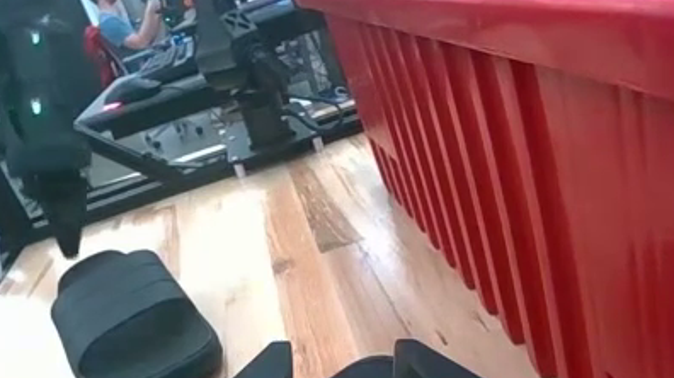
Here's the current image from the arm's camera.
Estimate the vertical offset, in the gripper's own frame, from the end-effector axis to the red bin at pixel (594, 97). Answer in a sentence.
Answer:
The up/down offset of the red bin at pixel (594, 97) from the tool axis, in the end effector's frame, is 4.6 centimetres up.
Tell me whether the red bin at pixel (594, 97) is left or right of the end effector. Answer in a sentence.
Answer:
The red bin at pixel (594, 97) is positioned to the gripper's right.
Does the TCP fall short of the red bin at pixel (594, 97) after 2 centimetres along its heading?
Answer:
yes
